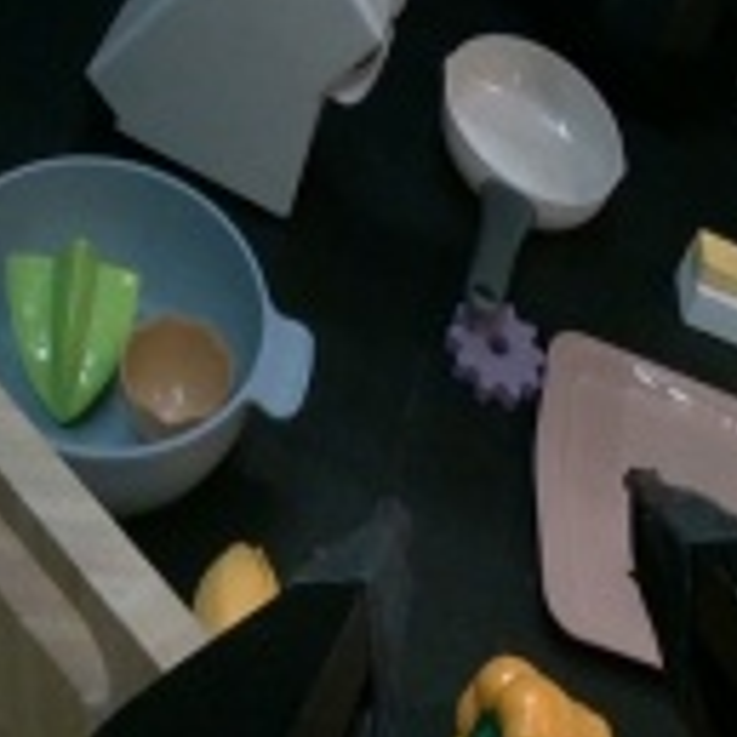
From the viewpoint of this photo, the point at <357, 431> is 16.1 in away.
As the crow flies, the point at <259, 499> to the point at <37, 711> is 5.2 in.
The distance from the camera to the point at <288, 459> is 15.5 in.
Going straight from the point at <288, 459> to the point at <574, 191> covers 9.1 in.
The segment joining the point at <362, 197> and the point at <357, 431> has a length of 4.9 in.
